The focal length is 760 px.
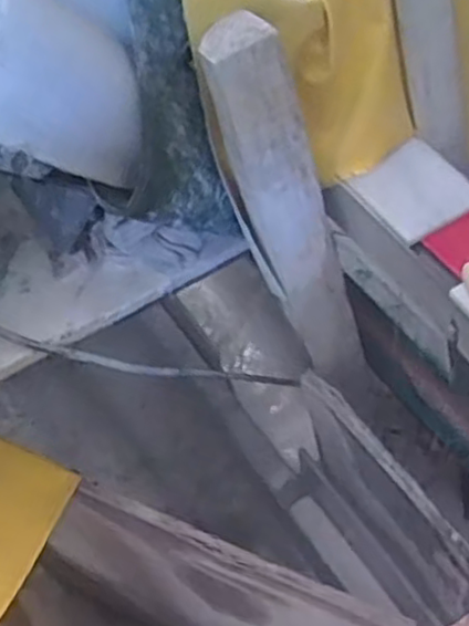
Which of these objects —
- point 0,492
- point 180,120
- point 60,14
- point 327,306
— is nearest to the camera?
point 60,14

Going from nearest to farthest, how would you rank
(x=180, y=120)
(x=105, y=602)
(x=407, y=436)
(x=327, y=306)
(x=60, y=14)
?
(x=60, y=14) < (x=180, y=120) < (x=327, y=306) < (x=105, y=602) < (x=407, y=436)

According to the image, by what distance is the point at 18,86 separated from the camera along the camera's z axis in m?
0.557

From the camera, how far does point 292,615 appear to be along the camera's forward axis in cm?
80.4

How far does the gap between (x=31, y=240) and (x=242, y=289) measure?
80.1 cm

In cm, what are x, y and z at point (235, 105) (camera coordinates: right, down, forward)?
(0.1, -17.7, 66.4)

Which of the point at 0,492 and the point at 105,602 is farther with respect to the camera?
the point at 105,602

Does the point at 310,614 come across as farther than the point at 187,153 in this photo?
Yes

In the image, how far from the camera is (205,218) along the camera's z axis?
29.38 inches

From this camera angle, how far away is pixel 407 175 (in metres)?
0.805

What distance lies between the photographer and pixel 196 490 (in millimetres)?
1406

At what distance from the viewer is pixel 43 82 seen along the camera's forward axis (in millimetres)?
566

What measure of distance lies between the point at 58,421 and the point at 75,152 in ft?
3.259

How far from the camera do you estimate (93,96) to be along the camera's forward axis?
60.5cm

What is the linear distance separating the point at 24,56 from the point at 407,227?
0.400 m

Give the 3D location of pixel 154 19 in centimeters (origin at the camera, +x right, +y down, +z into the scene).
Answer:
(-6.6, -24.4, 65.3)

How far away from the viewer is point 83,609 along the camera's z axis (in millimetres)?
1241

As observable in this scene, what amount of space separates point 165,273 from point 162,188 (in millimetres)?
174

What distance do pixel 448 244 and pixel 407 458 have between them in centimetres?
79.9

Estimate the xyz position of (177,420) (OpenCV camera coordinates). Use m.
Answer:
(-0.114, 0.217, 1.535)

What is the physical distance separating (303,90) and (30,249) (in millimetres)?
338

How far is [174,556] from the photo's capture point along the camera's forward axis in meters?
0.813

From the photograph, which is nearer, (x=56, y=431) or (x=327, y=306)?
(x=327, y=306)
